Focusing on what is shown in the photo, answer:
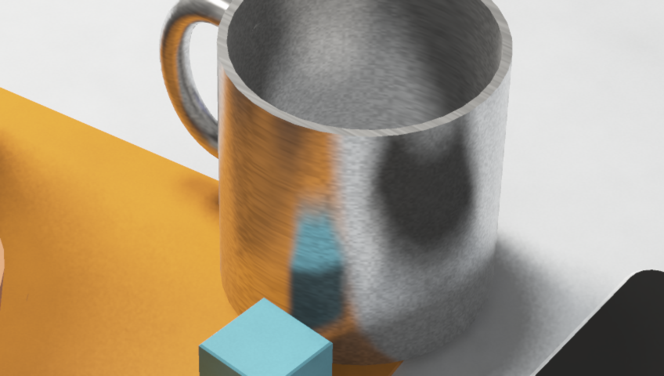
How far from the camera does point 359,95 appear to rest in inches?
32.12

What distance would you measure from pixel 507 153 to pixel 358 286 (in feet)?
0.405

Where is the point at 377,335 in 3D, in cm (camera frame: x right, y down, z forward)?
(1.4, 4.6, 76.9)

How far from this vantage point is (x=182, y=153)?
0.855 meters

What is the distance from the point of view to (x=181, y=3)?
2.588 feet

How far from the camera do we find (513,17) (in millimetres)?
915

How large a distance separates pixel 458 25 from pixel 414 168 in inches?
2.86

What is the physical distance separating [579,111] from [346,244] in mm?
162

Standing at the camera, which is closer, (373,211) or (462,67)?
(373,211)

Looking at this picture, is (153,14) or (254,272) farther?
(153,14)

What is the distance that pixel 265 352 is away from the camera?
74.1 cm

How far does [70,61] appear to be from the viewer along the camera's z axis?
2.923ft

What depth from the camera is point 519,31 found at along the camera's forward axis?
90.9cm

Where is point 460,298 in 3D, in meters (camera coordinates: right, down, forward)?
(0.040, 0.035, 0.777)

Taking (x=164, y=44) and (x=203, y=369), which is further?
(x=164, y=44)

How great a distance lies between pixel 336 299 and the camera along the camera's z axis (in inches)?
29.88

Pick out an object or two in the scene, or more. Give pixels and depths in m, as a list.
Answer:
- mug [353, 198]: 0.731 m

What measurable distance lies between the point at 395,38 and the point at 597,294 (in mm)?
106
